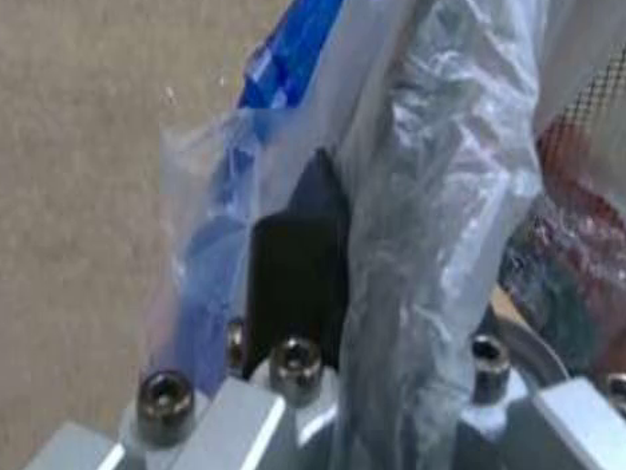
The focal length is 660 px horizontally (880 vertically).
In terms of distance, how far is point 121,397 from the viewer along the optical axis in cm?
47.9

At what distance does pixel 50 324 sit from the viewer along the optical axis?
479 millimetres

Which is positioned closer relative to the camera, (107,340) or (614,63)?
(614,63)

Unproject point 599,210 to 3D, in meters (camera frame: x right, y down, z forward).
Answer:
(0.090, -0.006, 0.209)

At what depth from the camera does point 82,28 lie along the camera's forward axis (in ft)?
1.875

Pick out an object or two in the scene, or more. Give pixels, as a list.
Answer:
- liner (463, 86)

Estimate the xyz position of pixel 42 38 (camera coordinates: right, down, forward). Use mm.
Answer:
(-234, -128, 554)

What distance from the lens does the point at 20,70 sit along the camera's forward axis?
538 mm

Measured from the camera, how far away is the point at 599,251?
0.682 ft

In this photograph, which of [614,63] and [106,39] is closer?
[614,63]

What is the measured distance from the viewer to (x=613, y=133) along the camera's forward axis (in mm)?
196

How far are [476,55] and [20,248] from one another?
459 millimetres

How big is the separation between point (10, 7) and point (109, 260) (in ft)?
0.648

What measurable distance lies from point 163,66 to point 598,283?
45.9 cm

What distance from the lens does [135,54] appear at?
58.2 cm

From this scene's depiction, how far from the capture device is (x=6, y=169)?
506 millimetres

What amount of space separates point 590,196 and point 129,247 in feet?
1.276

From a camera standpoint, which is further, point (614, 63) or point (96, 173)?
point (96, 173)
